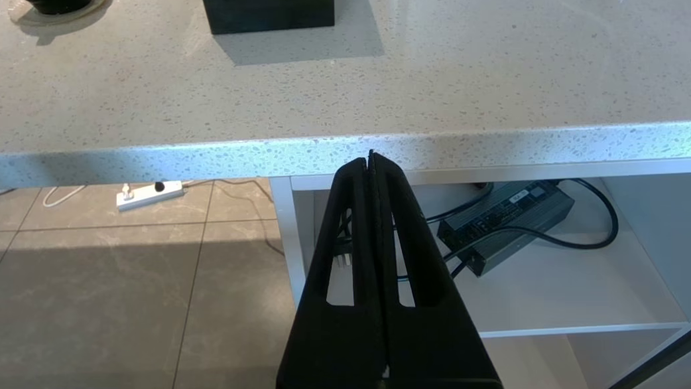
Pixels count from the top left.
Point x=662, y=135 appears at a camera distance of 13.8 in.
Relative to the camera, point x=300, y=52 sits at a depth of 16.2 in.
In camera coordinates, point x=683, y=348 has a depth of 24.8 in.
Of point x=464, y=160 and point x=171, y=340, the lower depth value goes to point x=464, y=160.
